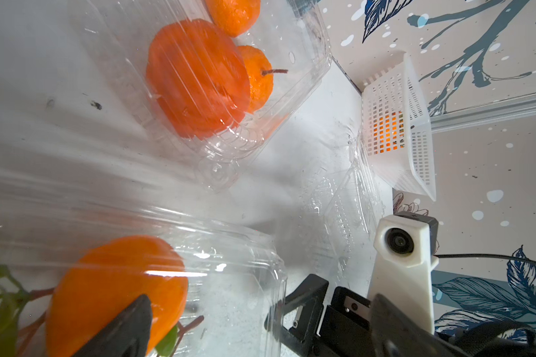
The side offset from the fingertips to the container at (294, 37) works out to 5.7 cm right.
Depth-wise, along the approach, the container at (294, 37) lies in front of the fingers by 35.1 cm.
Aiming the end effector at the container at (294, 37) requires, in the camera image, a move up.
